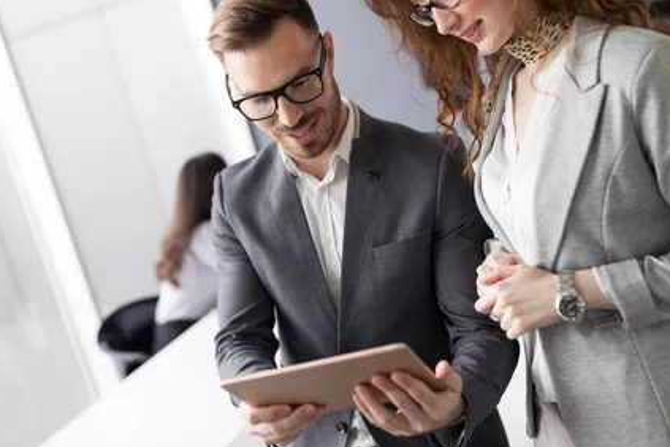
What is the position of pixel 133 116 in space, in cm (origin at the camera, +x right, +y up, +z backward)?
(-119, 63, -591)

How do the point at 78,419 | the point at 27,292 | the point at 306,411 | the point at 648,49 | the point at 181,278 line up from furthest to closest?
the point at 27,292 → the point at 181,278 → the point at 78,419 → the point at 306,411 → the point at 648,49

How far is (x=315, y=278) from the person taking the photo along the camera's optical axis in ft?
6.17

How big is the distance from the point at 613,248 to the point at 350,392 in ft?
1.54

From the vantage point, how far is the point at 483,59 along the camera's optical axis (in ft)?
5.68

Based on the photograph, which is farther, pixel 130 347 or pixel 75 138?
pixel 75 138

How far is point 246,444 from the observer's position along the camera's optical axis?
2746 mm

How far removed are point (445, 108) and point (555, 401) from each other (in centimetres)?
52

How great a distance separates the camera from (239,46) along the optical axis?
5.95ft

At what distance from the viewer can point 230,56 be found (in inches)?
72.0

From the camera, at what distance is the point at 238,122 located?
614cm

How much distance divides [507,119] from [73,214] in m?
4.38

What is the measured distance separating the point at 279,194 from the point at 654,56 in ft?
2.57

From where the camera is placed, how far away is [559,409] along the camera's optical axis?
5.19 feet

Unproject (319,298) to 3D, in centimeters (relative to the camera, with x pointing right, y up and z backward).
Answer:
(-3, -14, -188)

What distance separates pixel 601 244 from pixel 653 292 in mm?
100

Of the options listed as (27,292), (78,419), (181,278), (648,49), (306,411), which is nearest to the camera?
(648,49)

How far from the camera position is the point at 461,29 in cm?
153

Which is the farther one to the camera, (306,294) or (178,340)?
(178,340)

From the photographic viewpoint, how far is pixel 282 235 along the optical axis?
1.90 meters

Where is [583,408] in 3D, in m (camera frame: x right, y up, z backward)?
(0.37, -0.28, -1.54)

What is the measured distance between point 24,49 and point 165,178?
3.61ft

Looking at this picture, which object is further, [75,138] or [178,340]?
[75,138]
